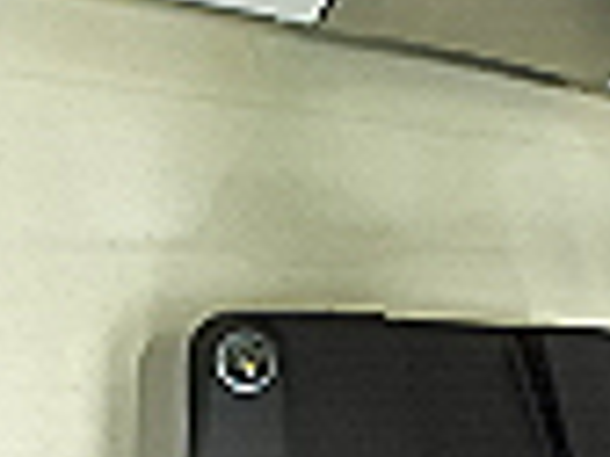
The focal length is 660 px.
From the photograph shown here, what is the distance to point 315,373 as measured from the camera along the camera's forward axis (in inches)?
25.14

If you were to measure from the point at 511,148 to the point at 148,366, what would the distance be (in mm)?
820

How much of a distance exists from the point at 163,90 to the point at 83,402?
460 mm

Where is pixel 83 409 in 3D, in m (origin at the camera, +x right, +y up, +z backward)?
(-0.262, -0.220, -0.837)

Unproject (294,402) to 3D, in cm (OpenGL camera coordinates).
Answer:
(-0.9, -16.3, -61.9)

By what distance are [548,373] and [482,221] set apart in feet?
1.517

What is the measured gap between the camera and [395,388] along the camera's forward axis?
0.655 metres

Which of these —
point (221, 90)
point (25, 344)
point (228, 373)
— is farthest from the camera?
point (221, 90)

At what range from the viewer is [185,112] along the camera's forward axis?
40.50 inches

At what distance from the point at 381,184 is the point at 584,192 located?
1.537ft

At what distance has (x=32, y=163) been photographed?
92.8 cm

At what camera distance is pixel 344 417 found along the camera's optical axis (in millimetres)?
625

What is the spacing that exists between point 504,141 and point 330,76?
366mm

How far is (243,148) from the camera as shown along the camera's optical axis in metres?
1.038

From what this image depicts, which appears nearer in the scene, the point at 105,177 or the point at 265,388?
the point at 265,388

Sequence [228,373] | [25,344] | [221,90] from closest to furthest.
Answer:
1. [228,373]
2. [25,344]
3. [221,90]

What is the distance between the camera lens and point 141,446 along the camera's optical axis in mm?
673

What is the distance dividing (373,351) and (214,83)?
22.29 inches

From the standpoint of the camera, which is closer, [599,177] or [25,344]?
[25,344]

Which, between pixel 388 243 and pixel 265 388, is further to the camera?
pixel 388 243

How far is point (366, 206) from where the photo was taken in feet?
3.533

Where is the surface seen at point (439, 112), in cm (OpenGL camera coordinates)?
(25.0, 21.7, -121.4)

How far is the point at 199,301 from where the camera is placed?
928 millimetres
